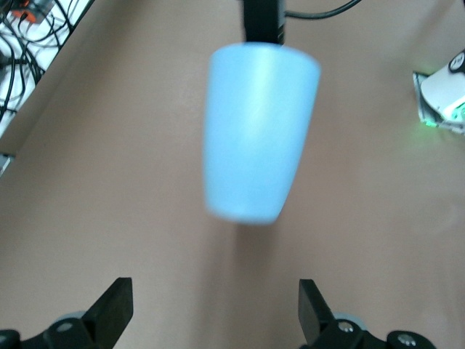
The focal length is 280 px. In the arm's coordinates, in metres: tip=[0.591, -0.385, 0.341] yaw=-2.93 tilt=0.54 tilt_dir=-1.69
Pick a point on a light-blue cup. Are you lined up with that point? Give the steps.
Light-blue cup: pixel (262, 83)
Going straight down, the gripper lands at: (191, 297)
Offset right in the picture ≈ 0.037 m
Offset up in the picture ≈ 0.155 m
Picture right, in the arm's axes = (cos(yaw), sin(yaw)) = (cos(-2.93), sin(-2.93)) = (-0.978, -0.210)
Picture up, in the arm's axes = (-sin(yaw), cos(yaw)) = (0.210, -0.978)
Move = offset right × picture right + offset up × picture up = 0.037 × (-0.978, -0.210) + 0.155 × (0.210, -0.978) = (-0.004, -0.159) m
Target = tip + move = (0.591, -0.385) + (-0.004, -0.159) = (0.587, -0.544) m
Distance to move = √((-0.004)² + (-0.159)²) = 0.159 m
Lined up (within 0.02 m)? 0.159 ≥ 0.02, so no
